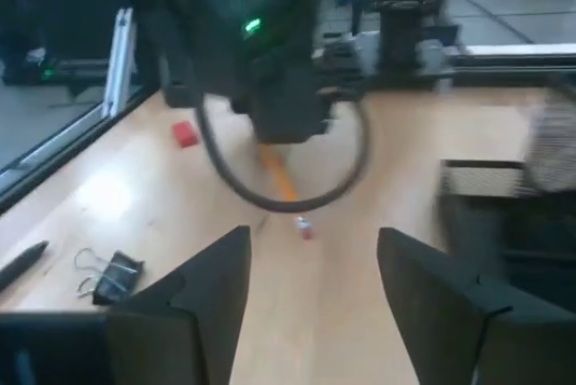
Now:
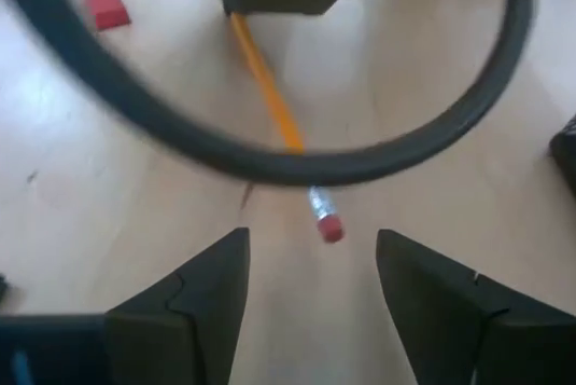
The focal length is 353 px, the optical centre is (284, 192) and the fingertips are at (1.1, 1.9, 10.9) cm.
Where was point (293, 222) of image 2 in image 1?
[289, 234]
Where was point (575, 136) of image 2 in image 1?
[442, 195]
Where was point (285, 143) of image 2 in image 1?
[287, 197]
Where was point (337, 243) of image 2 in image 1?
[311, 240]
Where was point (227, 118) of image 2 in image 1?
[256, 186]
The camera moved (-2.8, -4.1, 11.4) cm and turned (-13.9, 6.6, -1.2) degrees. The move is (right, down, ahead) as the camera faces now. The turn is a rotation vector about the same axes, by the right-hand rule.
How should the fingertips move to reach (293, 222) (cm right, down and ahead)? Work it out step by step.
In image 1: (289, 234)
Lens distortion: small
Without the rotation = (289, 234) rotated by (13.9, -6.6, 1.2) degrees = (248, 148)
Parallax in y = 148 - 222 = -74 px
Pixels from centre = 148 - 192 = -44 px
Depth = (focal length · move down - pixels from centre · move ahead) / parallax = (353 · (-4.1) - (-44) · 11.4) / (-74) = (-1447.3 - (-501.6)) / (-74) = -945.7 / (-74) = 12.8 cm
Right of the camera = (x - centre x) · depth / focal length = (293 - 284) · 12.8 / 353 = 0.3 cm
Down from the camera = (y - centre y) · depth / focal length = (222 - 192) · 12.8 / 353 = 1.1 cm
Offset = (right, down, depth) - fingertips = (0.3, 1.1, 12.8) - (1.1, 1.9, 10.9) = (-0.8, -0.8, 1.9) cm
Is that point where the fingertips would close? no
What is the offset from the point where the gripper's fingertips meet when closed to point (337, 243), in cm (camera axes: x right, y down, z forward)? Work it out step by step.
In image 1: (311, 240)
Lens distortion: small
Without the rotation = (311, 240) rotated by (13.9, -6.6, 1.2) degrees = (270, 154)
Parallax in y = 154 - 243 = -89 px
Pixels from centre = 154 - 192 = -38 px
Depth = (focal length · move down - pixels from centre · move ahead) / parallax = (353 · (-4.1) - (-38) · 11.4) / (-89) = (-1447.3 - (-433.2)) / (-89) = -1014.1 / (-89) = 11.4 cm
Right of the camera = (x - centre x) · depth / focal length = (337 - 284) · 11.4 / 353 = 1.7 cm
Down from the camera = (y - centre y) · depth / focal length = (243 - 192) · 11.4 / 353 = 1.6 cm
Offset = (right, down, depth) - fingertips = (1.7, 1.6, 11.4) - (1.1, 1.9, 10.9) = (0.6, -0.3, 0.5) cm
Is that point where the fingertips would close? maybe
